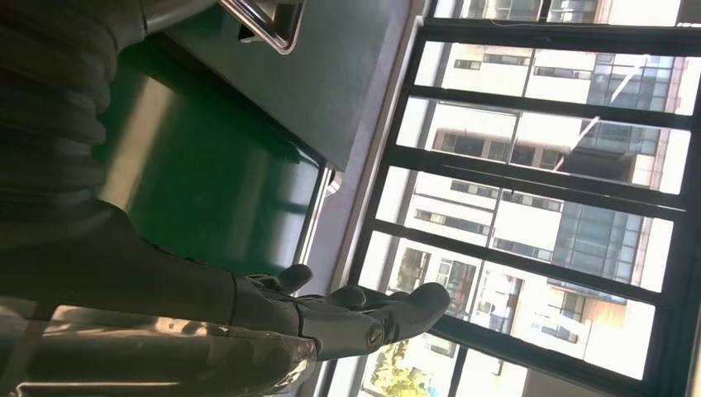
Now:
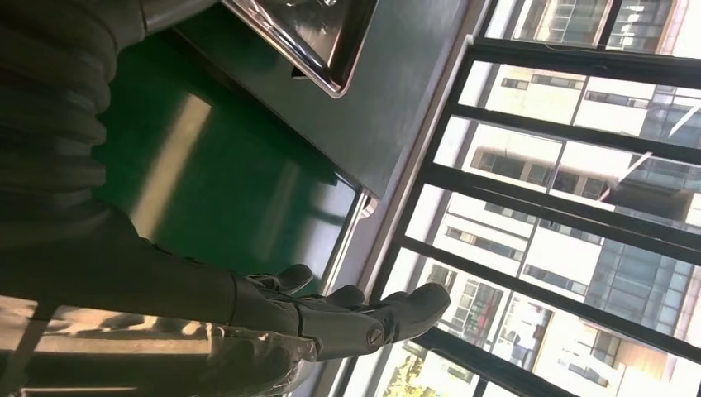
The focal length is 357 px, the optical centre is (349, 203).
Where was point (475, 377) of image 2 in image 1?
[456, 351]
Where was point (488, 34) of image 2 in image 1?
[437, 14]
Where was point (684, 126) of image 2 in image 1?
[623, 92]
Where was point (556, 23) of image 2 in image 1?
[501, 2]
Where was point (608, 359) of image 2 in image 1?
[575, 317]
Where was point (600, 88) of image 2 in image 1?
[547, 63]
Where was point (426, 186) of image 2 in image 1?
[392, 168]
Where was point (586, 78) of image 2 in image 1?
[532, 52]
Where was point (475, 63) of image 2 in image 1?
[427, 43]
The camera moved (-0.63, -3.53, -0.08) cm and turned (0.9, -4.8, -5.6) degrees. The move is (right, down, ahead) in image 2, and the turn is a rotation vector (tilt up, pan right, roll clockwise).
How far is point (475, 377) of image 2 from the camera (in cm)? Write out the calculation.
Match in image 1: (456, 351)
Lens distortion: small
Without the rotation = (456, 351) rotated by (-0.9, 4.8, 5.6) degrees = (474, 373)
Shift in y = 373 - 377 = -4 px, too small to triangulate
Depth ≈ 223.7 cm
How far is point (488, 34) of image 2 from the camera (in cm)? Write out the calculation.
Match in image 1: (437, 14)
Lens distortion: small
Without the rotation = (437, 14) rotated by (-0.9, 4.8, 5.6) degrees = (487, 27)
Shift in y = 27 - 34 = -7 px, too small to triangulate
Depth ≈ 295.2 cm
